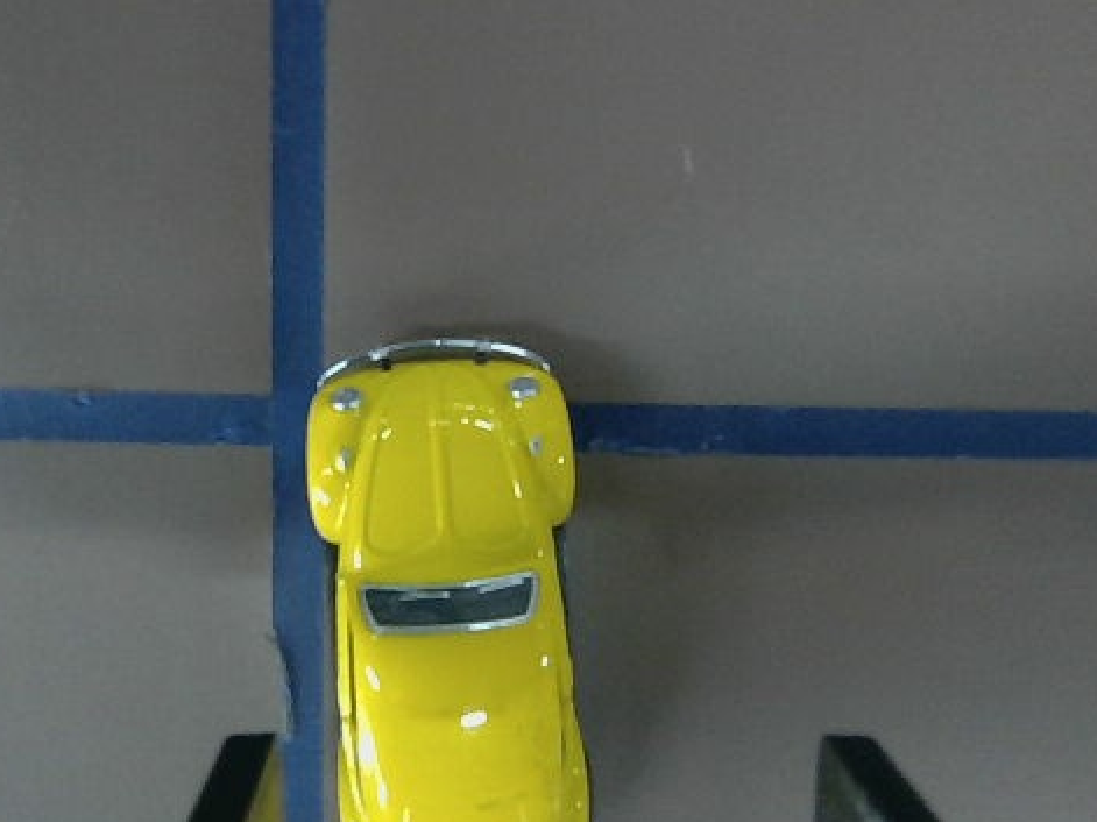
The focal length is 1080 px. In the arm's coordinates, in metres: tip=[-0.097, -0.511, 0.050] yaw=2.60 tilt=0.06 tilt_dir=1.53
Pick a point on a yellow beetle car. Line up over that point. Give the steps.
Yellow beetle car: at (441, 438)
Spot straight below the gripper: (534, 727)
Gap right in the image ≈ -0.014 m
Gap up in the image ≈ 0.046 m
Image right, in the arm's axes = (cos(yaw), sin(yaw)) = (cos(2.60), sin(2.60)) = (-0.857, 0.516)
Image up, in the arm's axes = (-sin(yaw), cos(yaw)) = (-0.516, -0.857)
Move = gap right × image right + gap up × image up = -0.014 × (-0.857, 0.516) + 0.046 × (-0.516, -0.857) = (-0.012, -0.047) m
Target = tip + move = (-0.097, -0.511) + (-0.012, -0.047) = (-0.109, -0.558) m
Distance to move = √((-0.012)² + (-0.047)²) = 0.049 m
Lined up to begin with (within 0.02 m)? 0.049 ≥ 0.02, so no
